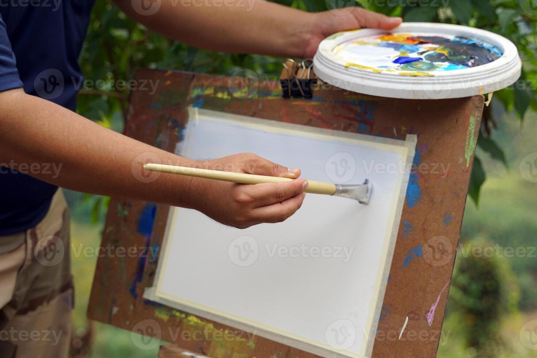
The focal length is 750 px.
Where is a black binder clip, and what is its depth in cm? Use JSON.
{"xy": [297, 79], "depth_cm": 112.2}
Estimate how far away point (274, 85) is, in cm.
115.3
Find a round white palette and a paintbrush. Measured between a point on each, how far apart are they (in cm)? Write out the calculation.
Round white palette: at (419, 61), depth ~ 103.2 cm
Paintbrush: at (251, 178), depth ~ 90.8 cm
Gap in the image plane ~ 27.9 cm
Depth gap = 103.2 - 90.8 = 12.4 cm
Distance = sqrt(gap in the image plane**2 + depth gap**2) = sqrt(27.9**2 + 12.4**2) = 30.5 cm
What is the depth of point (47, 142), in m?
0.900
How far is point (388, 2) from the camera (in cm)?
122.1
